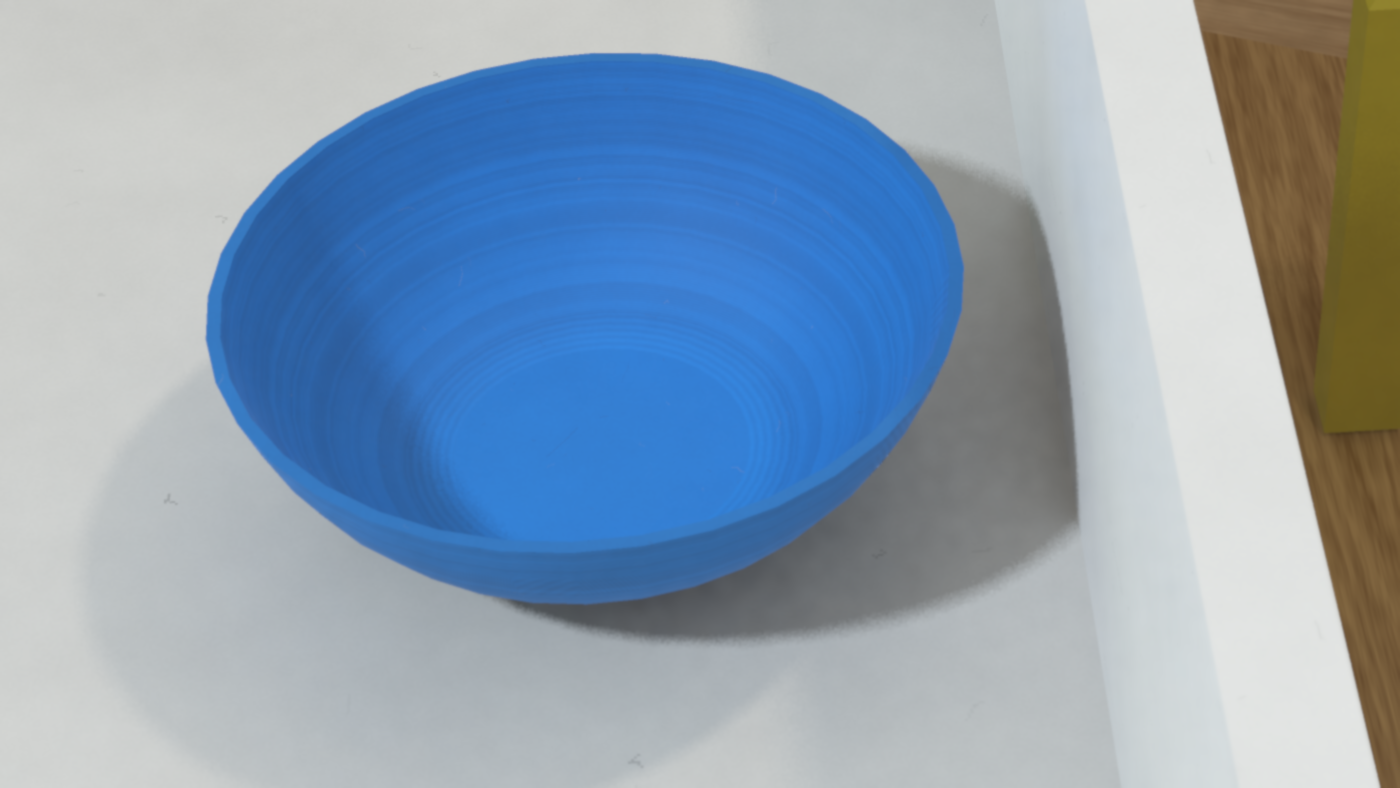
How far is it from point (705,552) over to point (511,484)?
A: 4.7 cm B: 2.6 cm C: 8.5 cm D: 15.4 cm
C

how far away is point (133,17) from the bowl near (586,321)
A: 34.5 cm B: 17.9 cm
B

Need the closer of point (511,484) and point (133,17) to the camera.
A: point (133,17) B: point (511,484)
B

What's the distance to point (749,463) from the camera position?
A: 69.2 cm B: 38.3 cm C: 21.2 cm
A

Need depth of the bowl near (586,321) from the camera.
A: 72.7 cm B: 135.3 cm
A

Check: point (311,291) nearer than 100 cm to camera?
A: Yes B: No
A

